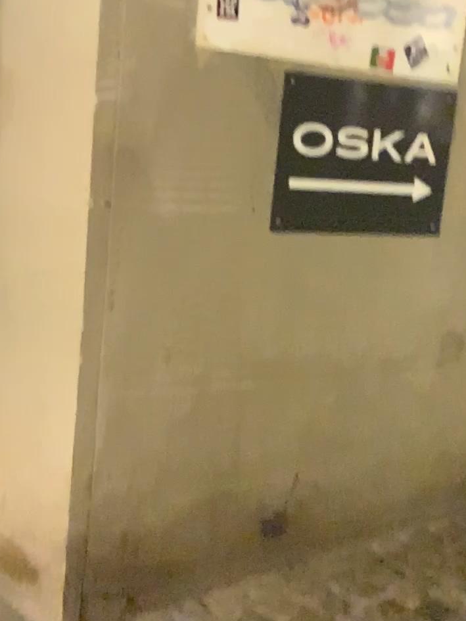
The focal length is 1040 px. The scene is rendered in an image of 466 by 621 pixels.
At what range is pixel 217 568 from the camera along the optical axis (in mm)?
2809

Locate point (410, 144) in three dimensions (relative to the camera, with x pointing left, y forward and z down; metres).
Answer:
(-0.48, 2.79, -0.45)

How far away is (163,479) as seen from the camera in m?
2.66

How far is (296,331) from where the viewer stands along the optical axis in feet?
9.05

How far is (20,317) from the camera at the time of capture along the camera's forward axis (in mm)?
2632

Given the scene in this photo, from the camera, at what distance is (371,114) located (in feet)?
8.89

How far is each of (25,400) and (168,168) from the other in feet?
2.26

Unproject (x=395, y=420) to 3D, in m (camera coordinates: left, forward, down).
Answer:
(-0.47, 2.99, 0.32)

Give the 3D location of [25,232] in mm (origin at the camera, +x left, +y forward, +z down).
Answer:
(502, 2592, -189)

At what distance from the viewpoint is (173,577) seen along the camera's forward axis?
2.75 meters

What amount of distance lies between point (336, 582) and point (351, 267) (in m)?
0.86

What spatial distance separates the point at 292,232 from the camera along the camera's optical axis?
268 centimetres

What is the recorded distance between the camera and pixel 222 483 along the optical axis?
2.75 meters

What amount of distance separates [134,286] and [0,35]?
75 centimetres

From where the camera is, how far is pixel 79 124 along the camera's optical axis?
2434mm
